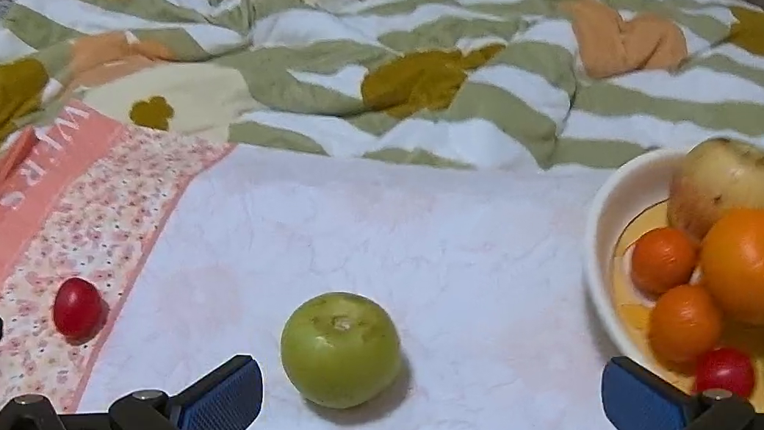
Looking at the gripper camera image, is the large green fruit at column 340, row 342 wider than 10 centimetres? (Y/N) N.
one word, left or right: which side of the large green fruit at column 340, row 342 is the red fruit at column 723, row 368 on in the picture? right
